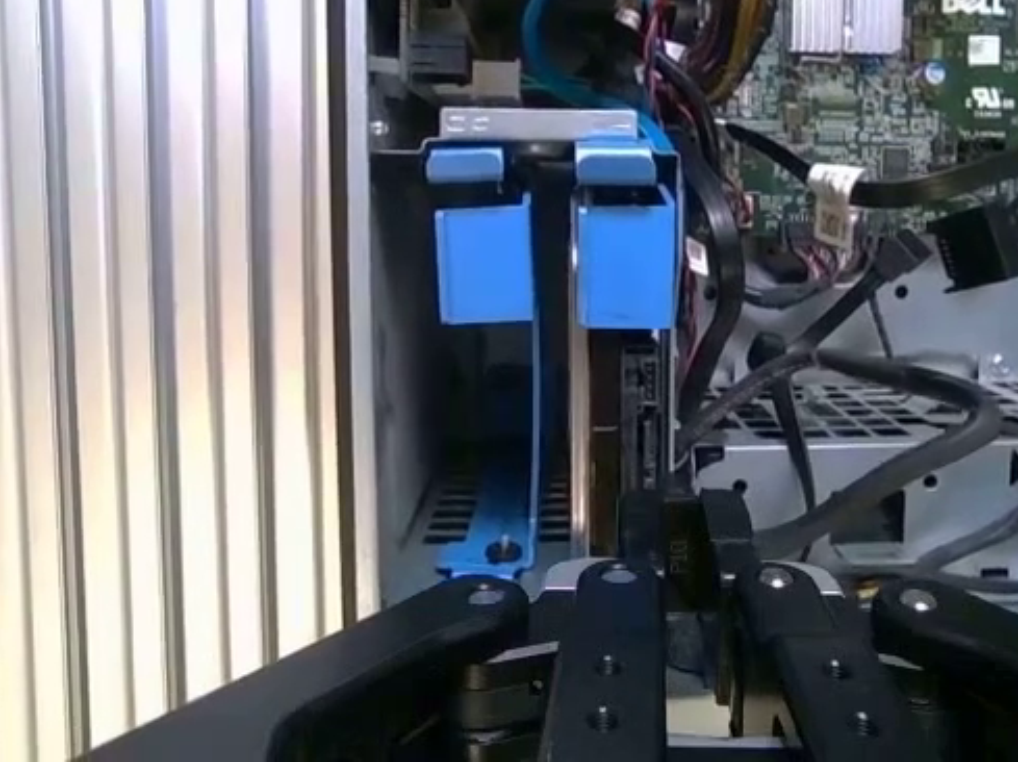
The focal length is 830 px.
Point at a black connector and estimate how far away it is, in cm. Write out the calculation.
Pixel: (975, 240)
Edge pixels: (966, 209), (991, 284)
Apparent span = √((991 - 966)² + (284 - 209)²) = 79 px
Real span ≈ 1.4 cm
Distance = focal length · real span / apparent span = 830 · 1.4 / 79 = 14.7 cm
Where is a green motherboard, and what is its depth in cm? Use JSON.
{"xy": [983, 80], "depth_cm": 32.7}
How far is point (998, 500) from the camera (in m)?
0.26
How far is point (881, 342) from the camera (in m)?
0.34
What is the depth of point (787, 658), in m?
0.09
